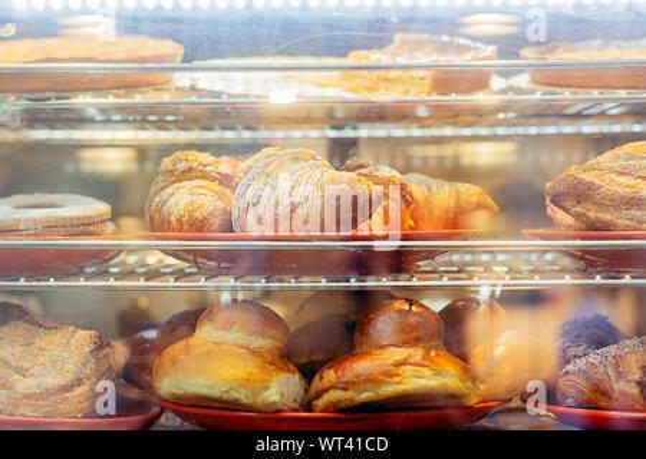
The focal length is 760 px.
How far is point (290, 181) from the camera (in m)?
0.600
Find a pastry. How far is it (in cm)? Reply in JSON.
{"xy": [395, 366], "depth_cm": 57.0}
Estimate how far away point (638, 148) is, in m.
0.627
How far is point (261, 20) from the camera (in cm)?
64.9
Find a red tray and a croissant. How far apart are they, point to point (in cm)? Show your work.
Red tray: at (333, 418), depth: about 57.7 cm
Croissant: at (428, 198), depth: about 67.3 cm
Gap across the image: about 19.0 cm
Depth gap = 67.3 - 57.7 = 9.6 cm
Straight-line distance = sqrt(gap across the image^2 + depth gap^2) = sqrt(19.0^2 + 9.6^2) = 21.3 cm
